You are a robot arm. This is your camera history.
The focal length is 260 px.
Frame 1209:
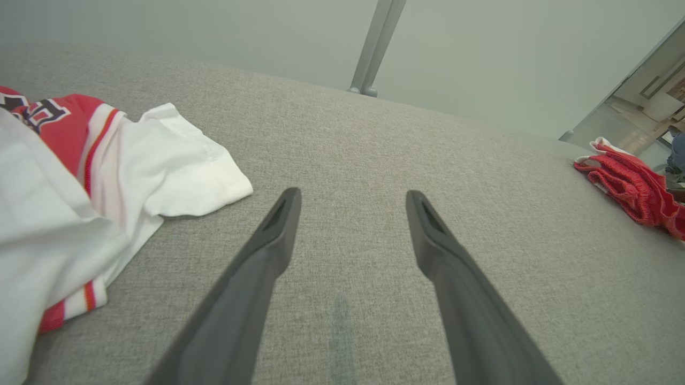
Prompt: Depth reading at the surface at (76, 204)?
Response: 10.6 cm

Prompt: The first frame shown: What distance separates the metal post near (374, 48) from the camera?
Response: 61.5 cm

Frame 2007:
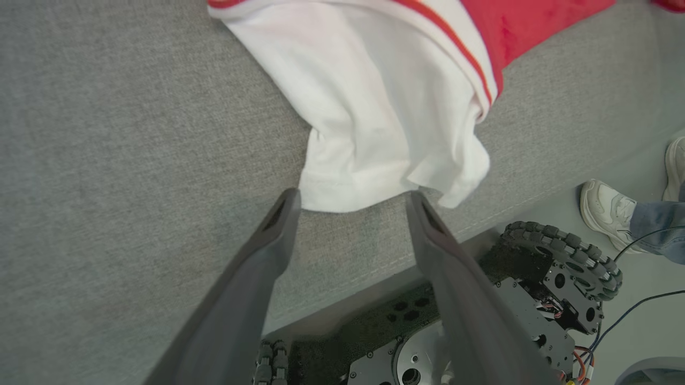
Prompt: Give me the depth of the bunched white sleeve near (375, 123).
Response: 12.0 cm

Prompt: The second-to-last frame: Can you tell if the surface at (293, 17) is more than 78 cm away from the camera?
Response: no

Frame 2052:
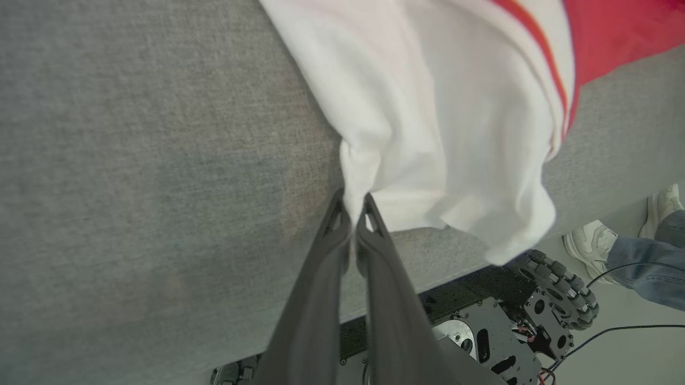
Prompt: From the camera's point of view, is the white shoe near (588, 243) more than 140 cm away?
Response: no

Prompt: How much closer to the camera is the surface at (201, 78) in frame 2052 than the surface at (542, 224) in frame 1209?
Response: 18.1 cm

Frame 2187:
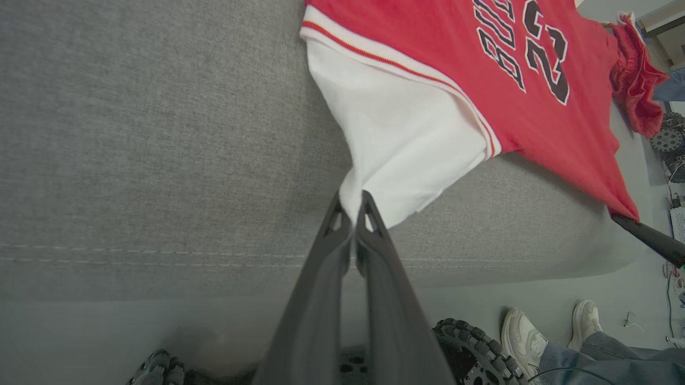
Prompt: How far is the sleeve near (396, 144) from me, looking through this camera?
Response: 14.7 cm

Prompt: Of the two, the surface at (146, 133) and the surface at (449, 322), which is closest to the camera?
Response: the surface at (146, 133)

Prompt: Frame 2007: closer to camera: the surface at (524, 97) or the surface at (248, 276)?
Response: the surface at (248, 276)

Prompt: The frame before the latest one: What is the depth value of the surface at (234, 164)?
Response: 8.7 cm

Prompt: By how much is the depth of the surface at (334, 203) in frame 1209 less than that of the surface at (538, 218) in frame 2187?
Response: 4.7 cm

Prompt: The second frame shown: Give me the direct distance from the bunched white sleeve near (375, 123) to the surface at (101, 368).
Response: 16.9 cm

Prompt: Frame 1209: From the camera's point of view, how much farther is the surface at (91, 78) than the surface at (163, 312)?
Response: 10.3 cm

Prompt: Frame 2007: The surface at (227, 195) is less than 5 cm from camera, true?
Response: no

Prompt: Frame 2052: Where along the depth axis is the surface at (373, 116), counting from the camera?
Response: 8.9 cm

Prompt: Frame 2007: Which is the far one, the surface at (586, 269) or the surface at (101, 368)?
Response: the surface at (586, 269)

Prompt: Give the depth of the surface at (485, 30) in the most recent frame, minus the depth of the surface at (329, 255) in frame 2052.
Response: 13.9 cm

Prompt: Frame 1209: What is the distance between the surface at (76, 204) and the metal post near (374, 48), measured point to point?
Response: 63.7 cm

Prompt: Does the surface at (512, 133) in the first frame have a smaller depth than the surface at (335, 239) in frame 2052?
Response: no

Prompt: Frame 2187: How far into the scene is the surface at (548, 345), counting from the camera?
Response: 65.2 cm

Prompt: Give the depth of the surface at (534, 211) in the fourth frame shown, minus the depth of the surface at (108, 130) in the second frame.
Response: 14.2 cm

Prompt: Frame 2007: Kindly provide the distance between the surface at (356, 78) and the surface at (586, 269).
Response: 49.7 cm

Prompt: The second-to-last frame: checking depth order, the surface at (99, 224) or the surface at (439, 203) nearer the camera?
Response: the surface at (99, 224)

